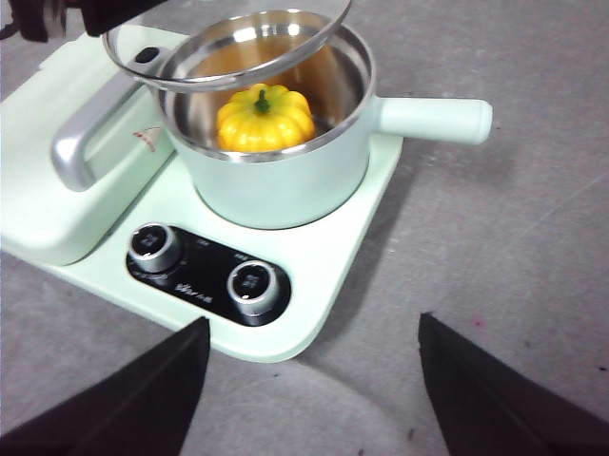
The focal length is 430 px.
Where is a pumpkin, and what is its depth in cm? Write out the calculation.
Pixel: (265, 116)
Edges: (215, 124), (310, 111)
Size in the image = √((310 - 215)² + (124 - 111)²) = 96 px
Actual size ≈ 7.7 cm
Distance from the camera = focal length · actual size / size in the image = 430 · 7.7 / 96 = 34.5 cm
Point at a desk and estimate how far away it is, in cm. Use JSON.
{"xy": [514, 247], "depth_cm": 37.3}
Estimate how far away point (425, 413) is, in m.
0.306
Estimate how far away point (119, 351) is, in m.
0.351
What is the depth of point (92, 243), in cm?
33.2
